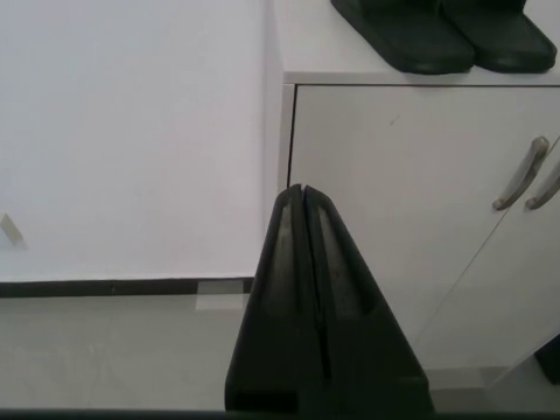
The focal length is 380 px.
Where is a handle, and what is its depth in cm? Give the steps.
Location: (523, 179)
Endpoints: (501, 209), (546, 139)
Apparent span = √((546 − 501)² + (209 − 139)²) = 83 px
Physical span ≈ 7.7 cm
Distance from the camera = focal length × physical span ÷ apparent span = 380 × 7.7 ÷ 83 = 35.3 cm
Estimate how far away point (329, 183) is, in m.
0.33
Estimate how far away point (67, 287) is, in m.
0.87
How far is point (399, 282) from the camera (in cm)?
47.1
